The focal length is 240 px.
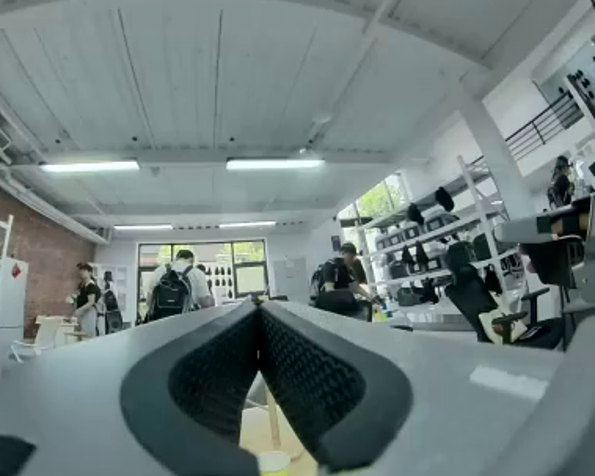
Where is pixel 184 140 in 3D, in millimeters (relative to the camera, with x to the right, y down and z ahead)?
(-1369, -1151, 2477)

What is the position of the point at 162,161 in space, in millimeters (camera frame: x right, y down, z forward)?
(-1681, -911, 2528)

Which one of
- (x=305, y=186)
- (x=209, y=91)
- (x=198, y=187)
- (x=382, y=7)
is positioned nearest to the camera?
(x=382, y=7)

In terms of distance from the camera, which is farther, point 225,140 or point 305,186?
point 305,186

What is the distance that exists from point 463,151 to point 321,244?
5.150 m

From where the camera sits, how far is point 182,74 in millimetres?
1576

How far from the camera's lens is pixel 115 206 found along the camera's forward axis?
3.901 meters

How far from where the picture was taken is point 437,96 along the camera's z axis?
2.447 metres

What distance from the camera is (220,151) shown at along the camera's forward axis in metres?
2.796

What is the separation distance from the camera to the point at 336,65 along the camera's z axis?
181.5 cm

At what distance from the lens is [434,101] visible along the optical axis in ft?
8.323

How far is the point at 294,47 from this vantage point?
1561 mm

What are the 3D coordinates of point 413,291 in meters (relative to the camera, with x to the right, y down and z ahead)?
(1.627, 0.787, 3.310)

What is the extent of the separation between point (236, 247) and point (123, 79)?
5.065 metres

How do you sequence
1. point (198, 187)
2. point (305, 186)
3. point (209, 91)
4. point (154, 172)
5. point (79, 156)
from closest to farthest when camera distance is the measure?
point (209, 91), point (79, 156), point (154, 172), point (198, 187), point (305, 186)

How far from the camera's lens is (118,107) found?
5.617ft

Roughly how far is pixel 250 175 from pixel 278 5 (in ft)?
8.909

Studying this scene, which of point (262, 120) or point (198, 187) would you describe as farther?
point (198, 187)

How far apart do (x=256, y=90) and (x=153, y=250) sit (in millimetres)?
5127

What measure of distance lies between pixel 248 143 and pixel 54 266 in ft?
15.313

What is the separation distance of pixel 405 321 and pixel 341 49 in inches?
109.57

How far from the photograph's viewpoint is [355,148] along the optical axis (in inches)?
133.68

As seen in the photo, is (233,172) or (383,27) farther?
(233,172)
